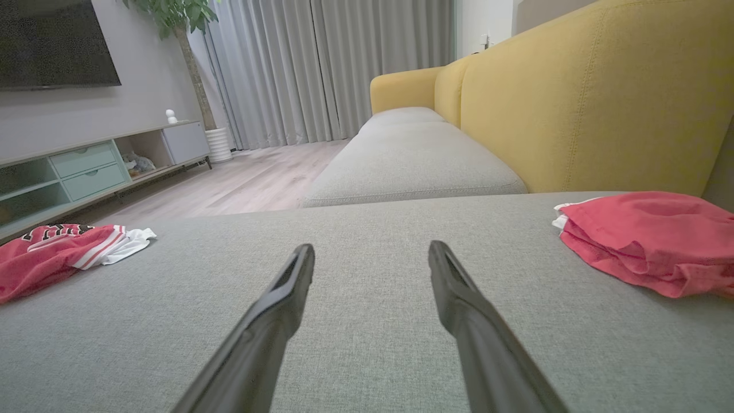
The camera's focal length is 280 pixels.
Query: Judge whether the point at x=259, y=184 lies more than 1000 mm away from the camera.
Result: yes
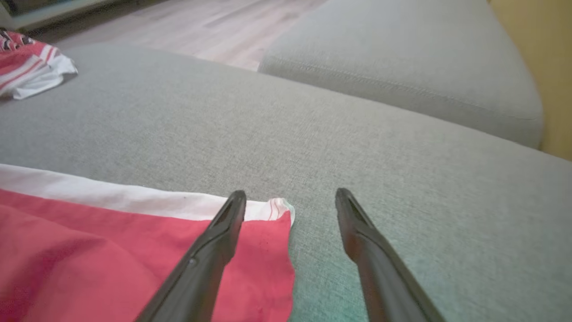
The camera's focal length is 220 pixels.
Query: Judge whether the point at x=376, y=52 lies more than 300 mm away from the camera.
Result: yes
